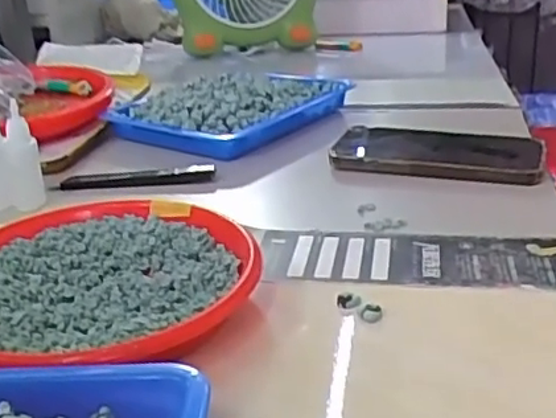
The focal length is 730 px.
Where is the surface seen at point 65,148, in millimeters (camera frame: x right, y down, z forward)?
(-192, -54, 660)

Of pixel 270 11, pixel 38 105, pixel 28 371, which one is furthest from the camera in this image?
pixel 270 11

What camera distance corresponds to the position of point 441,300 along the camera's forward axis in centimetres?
40.0

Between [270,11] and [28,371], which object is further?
[270,11]

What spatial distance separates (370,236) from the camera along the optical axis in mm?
486

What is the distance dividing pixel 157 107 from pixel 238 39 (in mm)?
490

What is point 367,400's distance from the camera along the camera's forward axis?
1.066 ft

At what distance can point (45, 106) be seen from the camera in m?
0.733

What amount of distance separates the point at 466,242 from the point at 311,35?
0.742 metres

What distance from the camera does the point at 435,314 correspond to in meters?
0.387

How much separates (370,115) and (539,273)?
13.88 inches

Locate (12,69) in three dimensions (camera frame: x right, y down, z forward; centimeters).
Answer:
(-25.1, -13.2, 69.2)

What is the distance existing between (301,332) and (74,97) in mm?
471

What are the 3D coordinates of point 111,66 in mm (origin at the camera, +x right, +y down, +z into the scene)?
(-207, -176, 910)

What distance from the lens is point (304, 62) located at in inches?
46.37

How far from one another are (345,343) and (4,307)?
18.0cm

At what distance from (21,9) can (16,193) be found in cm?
50.4

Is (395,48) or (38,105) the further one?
(395,48)

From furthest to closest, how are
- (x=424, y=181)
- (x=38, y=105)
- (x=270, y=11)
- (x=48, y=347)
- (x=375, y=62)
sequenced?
(x=375, y=62)
(x=270, y=11)
(x=38, y=105)
(x=424, y=181)
(x=48, y=347)

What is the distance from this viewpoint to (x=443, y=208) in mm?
554

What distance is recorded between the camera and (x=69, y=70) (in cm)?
76.7

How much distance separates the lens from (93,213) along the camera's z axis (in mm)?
466

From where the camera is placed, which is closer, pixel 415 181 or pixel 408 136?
pixel 415 181
